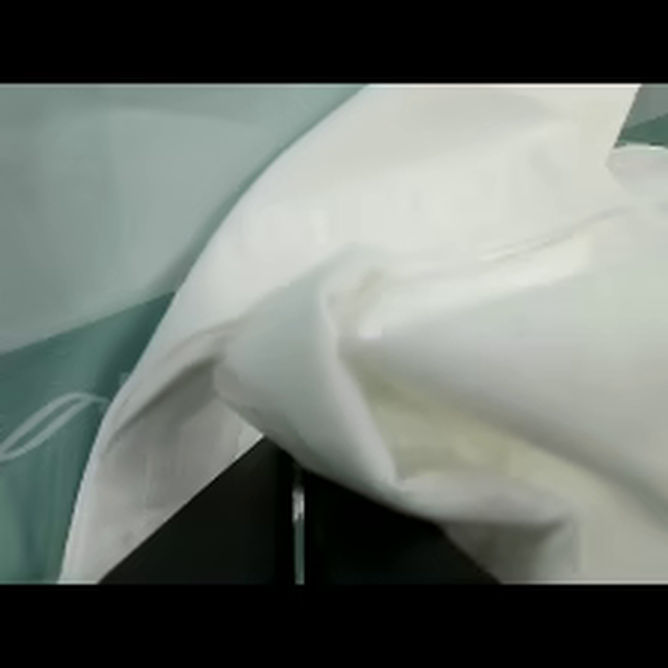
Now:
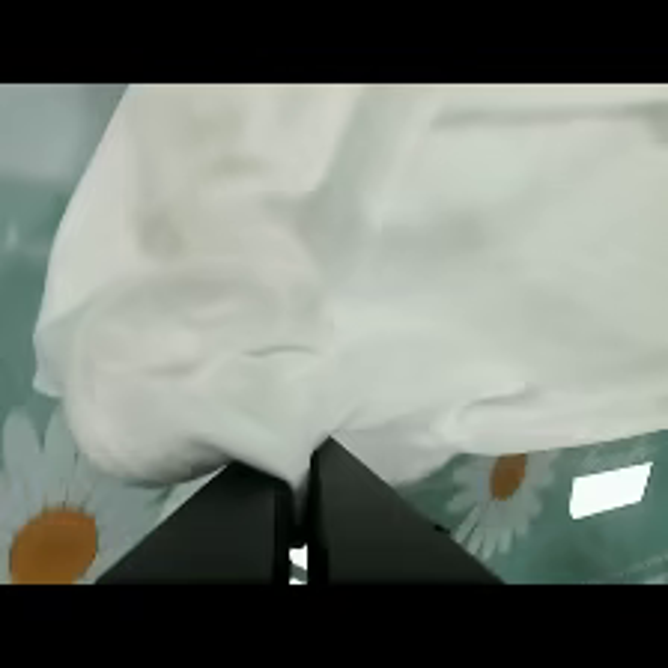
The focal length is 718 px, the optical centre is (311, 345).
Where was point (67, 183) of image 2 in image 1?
out of view
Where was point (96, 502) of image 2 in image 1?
out of view
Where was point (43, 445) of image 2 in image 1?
out of view
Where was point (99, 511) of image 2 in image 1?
out of view
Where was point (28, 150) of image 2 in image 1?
out of view
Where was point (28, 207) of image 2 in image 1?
out of view
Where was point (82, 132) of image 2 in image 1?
out of view
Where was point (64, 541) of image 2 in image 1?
out of view
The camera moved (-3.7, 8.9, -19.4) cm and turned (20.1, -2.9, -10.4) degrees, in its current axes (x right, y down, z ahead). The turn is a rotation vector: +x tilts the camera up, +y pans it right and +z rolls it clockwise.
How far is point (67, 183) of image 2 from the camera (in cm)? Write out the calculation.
In image 1: out of view, so can't triangulate
Depth by eye ≈ 25.6 cm
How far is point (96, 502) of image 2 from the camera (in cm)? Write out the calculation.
In image 1: out of view, so can't triangulate
Depth by eye ≈ 31.5 cm
